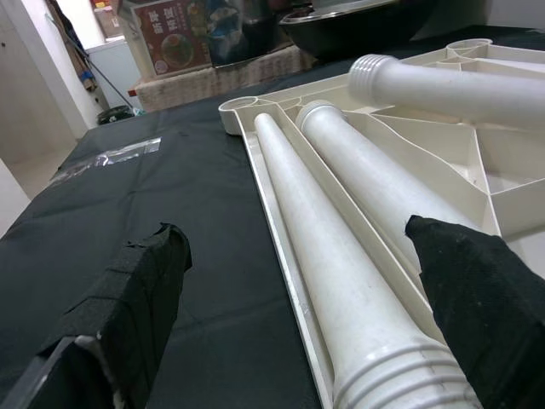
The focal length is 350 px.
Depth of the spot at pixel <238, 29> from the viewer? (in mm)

974 mm

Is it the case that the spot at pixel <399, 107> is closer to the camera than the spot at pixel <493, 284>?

No

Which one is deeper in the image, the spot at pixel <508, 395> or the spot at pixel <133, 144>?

The spot at pixel <133, 144>

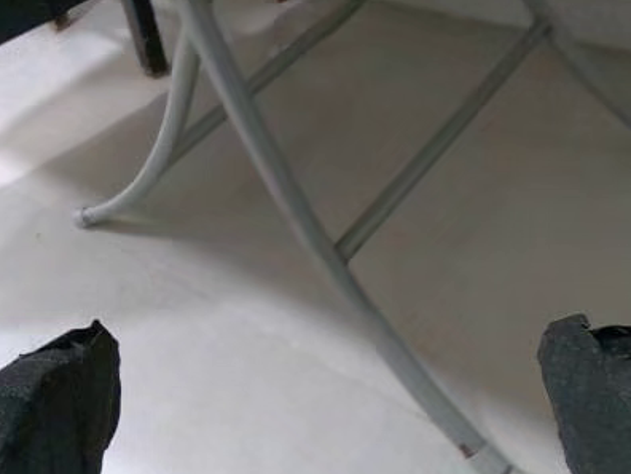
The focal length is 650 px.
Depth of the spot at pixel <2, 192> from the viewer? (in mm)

865 mm

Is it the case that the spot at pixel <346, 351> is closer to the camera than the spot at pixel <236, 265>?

Yes

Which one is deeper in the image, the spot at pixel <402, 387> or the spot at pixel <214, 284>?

The spot at pixel <214, 284>

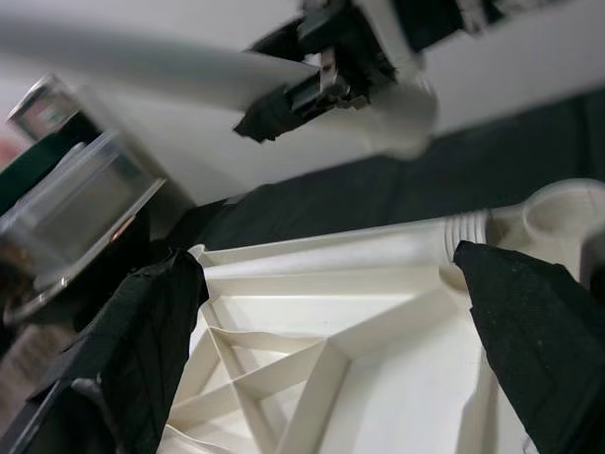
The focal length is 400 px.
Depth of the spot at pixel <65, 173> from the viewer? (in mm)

730 mm

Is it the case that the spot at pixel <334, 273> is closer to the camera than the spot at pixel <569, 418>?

No

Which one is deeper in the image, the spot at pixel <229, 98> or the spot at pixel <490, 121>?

The spot at pixel <490, 121>

